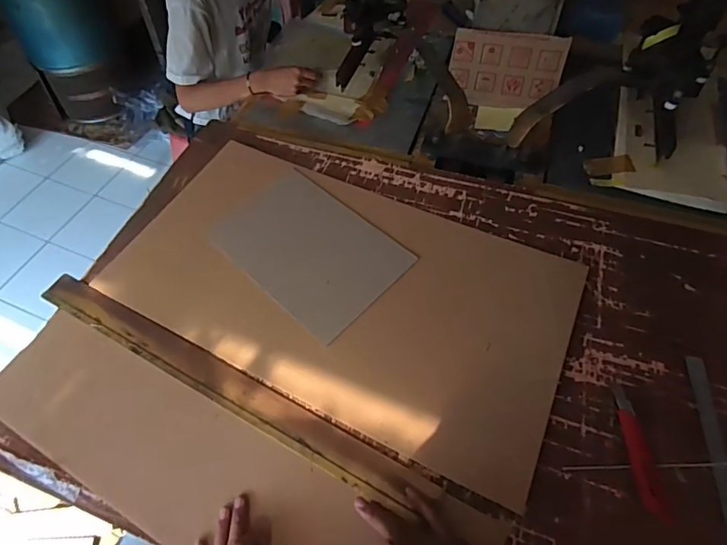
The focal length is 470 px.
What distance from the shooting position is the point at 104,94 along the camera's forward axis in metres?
2.421

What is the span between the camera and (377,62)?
121.2cm

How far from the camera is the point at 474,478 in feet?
2.190

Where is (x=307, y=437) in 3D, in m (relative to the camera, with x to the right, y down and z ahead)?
(-0.082, 0.238, 0.692)

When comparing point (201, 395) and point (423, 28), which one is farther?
point (423, 28)

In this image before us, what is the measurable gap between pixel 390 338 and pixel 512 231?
0.333 meters

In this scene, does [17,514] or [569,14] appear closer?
[17,514]

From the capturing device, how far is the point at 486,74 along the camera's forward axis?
1.109 m

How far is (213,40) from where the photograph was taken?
3.984 ft

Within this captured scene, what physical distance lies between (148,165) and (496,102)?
193.8 centimetres

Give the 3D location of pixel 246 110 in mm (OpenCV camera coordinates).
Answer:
(-299, -413, 1157)

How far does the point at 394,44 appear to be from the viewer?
3.953 feet

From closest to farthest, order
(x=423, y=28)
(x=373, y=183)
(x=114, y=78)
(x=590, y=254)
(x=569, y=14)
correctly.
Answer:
(x=590, y=254) → (x=373, y=183) → (x=423, y=28) → (x=569, y=14) → (x=114, y=78)

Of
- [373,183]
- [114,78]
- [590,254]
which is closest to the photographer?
[590,254]

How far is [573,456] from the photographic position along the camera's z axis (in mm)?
680

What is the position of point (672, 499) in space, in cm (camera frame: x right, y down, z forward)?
(39.8, 29.2, 65.2)

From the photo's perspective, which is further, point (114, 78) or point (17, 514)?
point (114, 78)

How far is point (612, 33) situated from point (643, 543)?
134.3cm

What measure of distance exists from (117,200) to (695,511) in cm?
229.3

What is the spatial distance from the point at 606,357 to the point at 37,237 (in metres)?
2.344

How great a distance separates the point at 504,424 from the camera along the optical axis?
703 millimetres

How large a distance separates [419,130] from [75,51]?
220.3 cm

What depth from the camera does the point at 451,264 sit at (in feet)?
2.736
